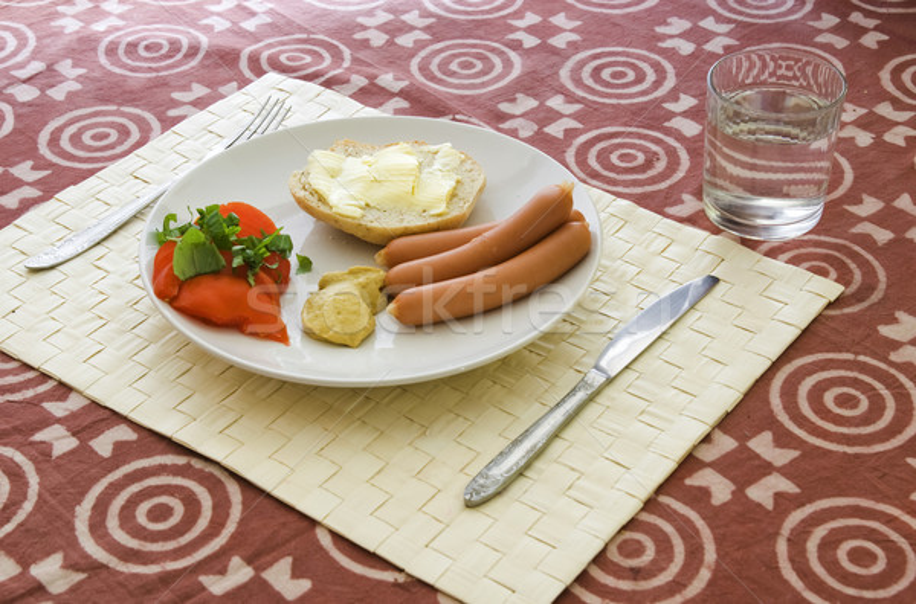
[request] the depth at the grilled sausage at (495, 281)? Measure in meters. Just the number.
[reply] 0.836
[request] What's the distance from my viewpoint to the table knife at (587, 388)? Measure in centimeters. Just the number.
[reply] 81.9
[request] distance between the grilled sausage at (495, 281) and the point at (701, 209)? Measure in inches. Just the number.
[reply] 7.3
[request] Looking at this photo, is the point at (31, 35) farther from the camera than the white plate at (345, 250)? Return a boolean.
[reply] True
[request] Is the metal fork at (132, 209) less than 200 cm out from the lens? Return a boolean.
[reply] True
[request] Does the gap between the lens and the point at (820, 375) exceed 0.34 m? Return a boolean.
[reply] True
